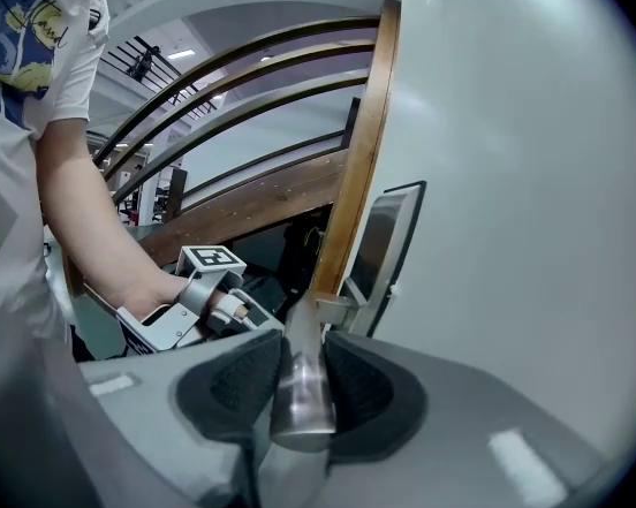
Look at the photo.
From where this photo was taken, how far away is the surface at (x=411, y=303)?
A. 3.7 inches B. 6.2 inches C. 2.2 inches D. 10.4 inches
A

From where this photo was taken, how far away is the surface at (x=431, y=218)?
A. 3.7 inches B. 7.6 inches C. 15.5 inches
A

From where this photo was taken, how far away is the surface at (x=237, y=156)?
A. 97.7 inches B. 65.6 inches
B

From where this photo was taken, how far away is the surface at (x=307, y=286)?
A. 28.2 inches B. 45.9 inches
B

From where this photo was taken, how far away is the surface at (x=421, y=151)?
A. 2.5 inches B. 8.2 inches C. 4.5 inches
C

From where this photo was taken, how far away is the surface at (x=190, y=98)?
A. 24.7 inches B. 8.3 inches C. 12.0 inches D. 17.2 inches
D

